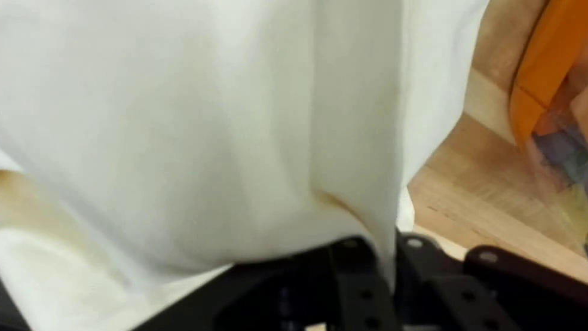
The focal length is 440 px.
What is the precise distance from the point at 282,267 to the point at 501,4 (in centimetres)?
24.0

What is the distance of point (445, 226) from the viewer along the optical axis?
40.7 cm

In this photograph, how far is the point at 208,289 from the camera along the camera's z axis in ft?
0.335

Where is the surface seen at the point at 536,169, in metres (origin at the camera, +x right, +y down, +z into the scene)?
(0.168, 0.003, 0.311)

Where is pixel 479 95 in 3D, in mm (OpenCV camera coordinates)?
(131, -49, 315)

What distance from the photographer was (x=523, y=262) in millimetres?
120

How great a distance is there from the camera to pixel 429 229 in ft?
1.341

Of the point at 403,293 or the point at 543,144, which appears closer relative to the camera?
the point at 403,293

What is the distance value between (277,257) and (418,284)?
3.6 centimetres

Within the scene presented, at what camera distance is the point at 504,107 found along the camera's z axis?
323 millimetres

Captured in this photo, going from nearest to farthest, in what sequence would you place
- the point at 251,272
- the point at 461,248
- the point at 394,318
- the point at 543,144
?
the point at 394,318
the point at 251,272
the point at 543,144
the point at 461,248

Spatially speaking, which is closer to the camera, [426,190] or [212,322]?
[212,322]

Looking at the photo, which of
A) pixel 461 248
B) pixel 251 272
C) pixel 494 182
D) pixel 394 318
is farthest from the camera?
pixel 461 248

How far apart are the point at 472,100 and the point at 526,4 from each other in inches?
2.71

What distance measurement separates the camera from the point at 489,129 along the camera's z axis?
33.6 cm

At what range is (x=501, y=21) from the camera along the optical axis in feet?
0.918

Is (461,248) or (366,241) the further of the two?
(461,248)

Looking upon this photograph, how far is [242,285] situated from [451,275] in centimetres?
5.0

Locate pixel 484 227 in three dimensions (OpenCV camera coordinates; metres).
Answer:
(0.177, 0.059, 0.414)

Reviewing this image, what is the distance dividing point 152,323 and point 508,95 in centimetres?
30.2

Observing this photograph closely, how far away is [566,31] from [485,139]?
0.325 ft

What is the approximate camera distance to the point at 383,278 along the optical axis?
10.4cm

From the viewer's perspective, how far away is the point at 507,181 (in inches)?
14.76
